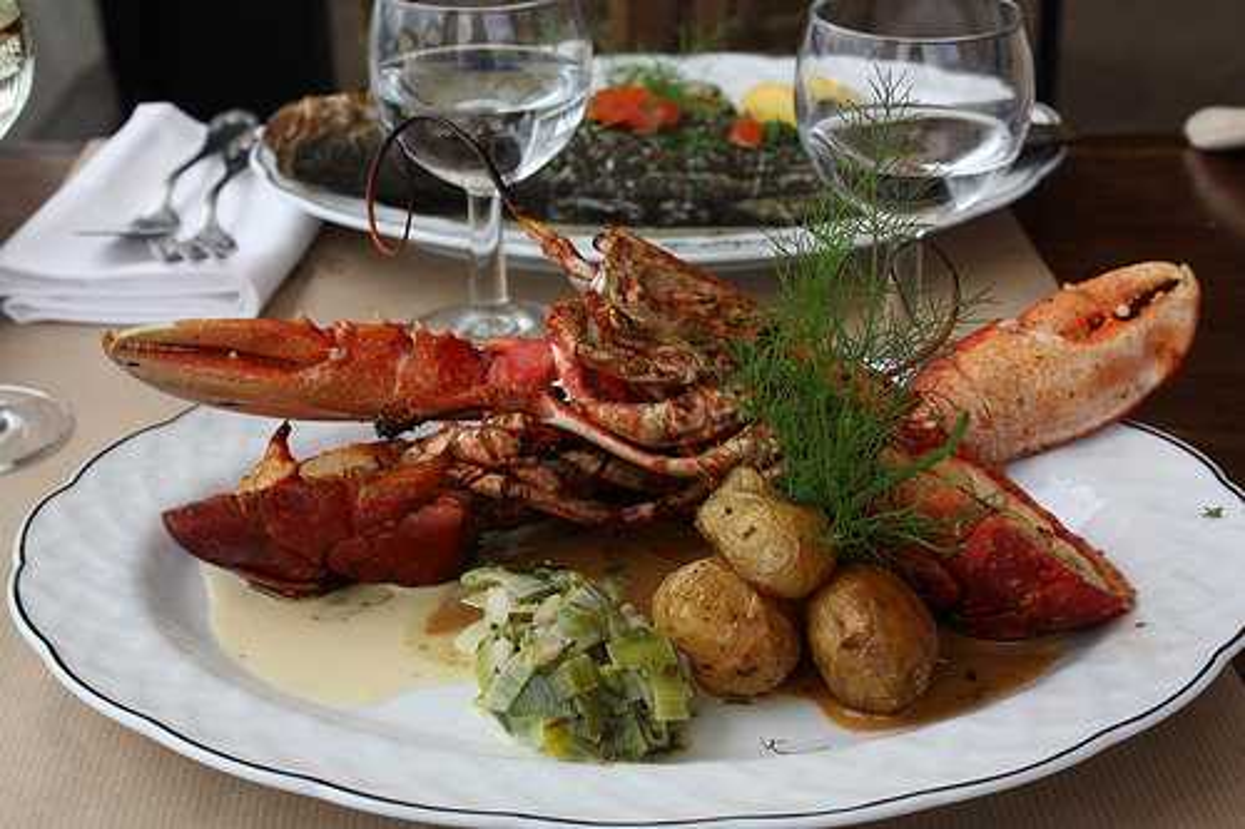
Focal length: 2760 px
Seen from the camera, the whole lobster at x=651, y=431 lies at a depth of 778 millimeters.
Along the camera's viewing axis, the background plate of food at x=618, y=165 is 1061 millimeters out.
In the real scene, the background plate of food at x=618, y=165 and the dill sprig at x=847, y=352 are separated by 314 millimeters, point to point.
The segment joining the whole lobster at x=651, y=431 and the surface at x=454, y=397 has a length of 59 millimeters.
The dill sprig at x=847, y=352 sits 764 millimeters from the camera.
Comparing the surface at x=454, y=397 with the surface at x=1, y=272, the nearer to the camera is the surface at x=454, y=397.
The range from the camera to the surface at x=58, y=434 is 904 millimeters.
